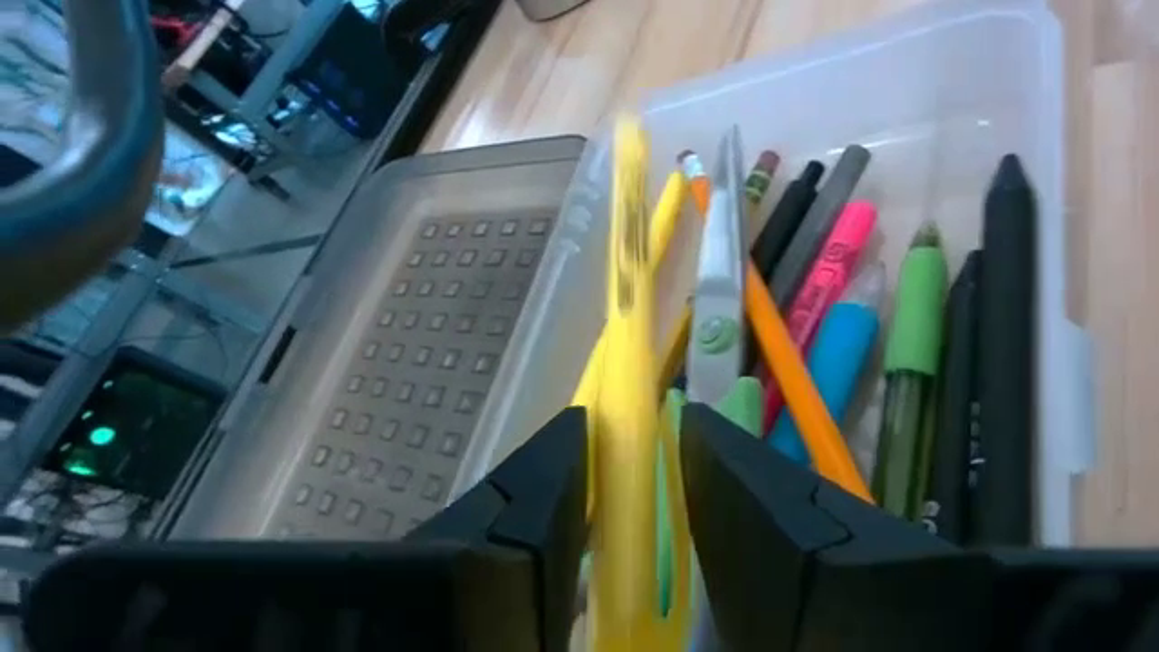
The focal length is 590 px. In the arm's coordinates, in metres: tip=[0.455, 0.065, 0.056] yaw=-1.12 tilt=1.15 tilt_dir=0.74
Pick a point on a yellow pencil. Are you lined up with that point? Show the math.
Yellow pencil: pixel (625, 383)
Spot straight below the gripper: (638, 433)
Error right in the picture ≈ 0.001 m
Error up in the picture ≈ 0.009 m
Picture right, in the arm's axes = (cos(yaw), sin(yaw)) = (cos(-1.12), sin(-1.12)) = (0.436, -0.900)
Picture up, in the arm's axes = (-sin(yaw), cos(yaw)) = (0.900, 0.436)
Move = error right · picture right + error up · picture up = 0.001 · (0.436, -0.900) + 0.009 · (0.900, 0.436) = (0.009, 0.003) m
New position = tip + move = (0.455, 0.065) + (0.009, 0.003) = (0.464, 0.068) m
Distance to move = √(0.009² + 0.003²) = 0.009 m
Lined up (within 0.02 m)? 0.009 < 0.02, so yes
